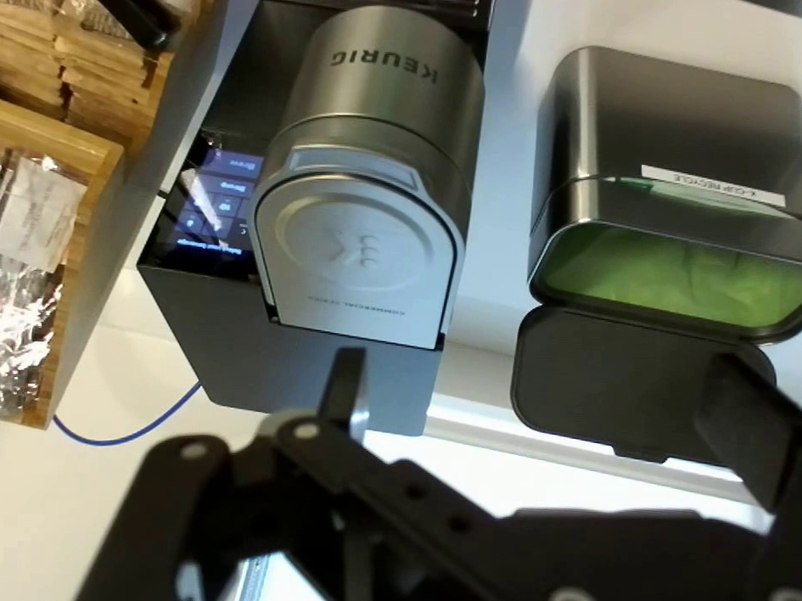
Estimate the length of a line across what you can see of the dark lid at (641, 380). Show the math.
Real span ≈ 11.5 cm
Edge pixels: (627, 456), (652, 327)
Span in pixels = √((652 − 627)² + (456 − 327)²) = 131 px
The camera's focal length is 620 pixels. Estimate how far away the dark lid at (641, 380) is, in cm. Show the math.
Distance from the camera = focal length × real span ÷ span in pixels = 620 × 11.5 ÷ 131 = 54.4 cm
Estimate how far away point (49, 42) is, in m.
0.441
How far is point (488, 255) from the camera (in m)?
0.893
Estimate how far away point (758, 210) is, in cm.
49.7
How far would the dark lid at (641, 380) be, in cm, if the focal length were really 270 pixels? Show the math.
Distance from the camera = focal length × real span ÷ span in pixels = 270 × 11.5 ÷ 131 = 23.7 cm
